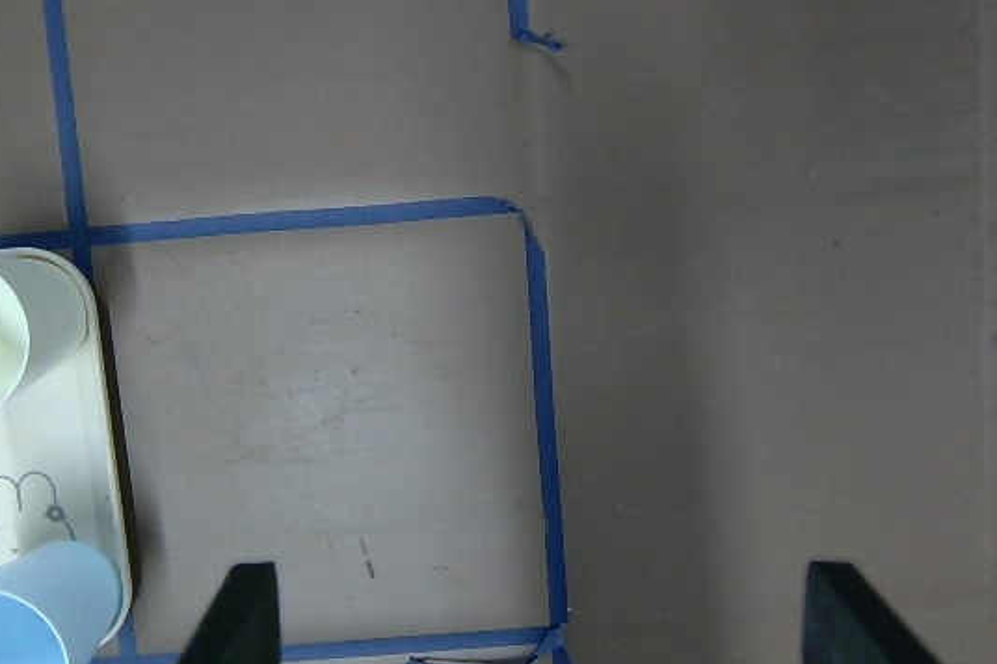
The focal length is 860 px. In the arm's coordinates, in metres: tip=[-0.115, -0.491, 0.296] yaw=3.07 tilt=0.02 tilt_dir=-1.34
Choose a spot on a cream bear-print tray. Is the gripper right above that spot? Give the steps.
Cream bear-print tray: at (13, 480)
Where the gripper would land: (509, 327)
Error right in the picture: about -0.271 m
Error up in the picture: about -0.084 m
Picture right, in the arm's axes = (cos(yaw), sin(yaw)) = (cos(3.07), sin(3.07)) = (-0.997, 0.072)
Picture up, in the arm's axes = (-sin(yaw), cos(yaw)) = (-0.072, -0.997)
Move = error right * picture right + error up * picture up = -0.271 * (-0.997, 0.072) + (-0.084) * (-0.072, -0.997) = (0.276, 0.064) m
New position = tip + move = (-0.115, -0.491) + (0.276, 0.064) = (0.161, -0.427) m
Distance to move = sqrt(0.276^2 + 0.064^2) = 0.283 m
Lined up (within 0.02 m)? 0.283 >= 0.02, so no
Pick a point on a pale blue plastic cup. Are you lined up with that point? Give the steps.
Pale blue plastic cup: at (8, 642)
Where the gripper would land: (509, 327)
Error right in the picture: about -0.262 m
Error up in the picture: about -0.160 m
Picture right, in the arm's axes = (cos(yaw), sin(yaw)) = (cos(3.07), sin(3.07)) = (-0.997, 0.072)
Picture up, in the arm's axes = (-sin(yaw), cos(yaw)) = (-0.072, -0.997)
Move = error right * picture right + error up * picture up = -0.262 * (-0.997, 0.072) + (-0.160) * (-0.072, -0.997) = (0.273, 0.141) m
New position = tip + move = (-0.115, -0.491) + (0.273, 0.141) = (0.158, -0.350) m
Distance to move = sqrt(0.273^2 + 0.141^2) = 0.307 m
Lined up (within 0.02 m)? 0.307 >= 0.02, so no
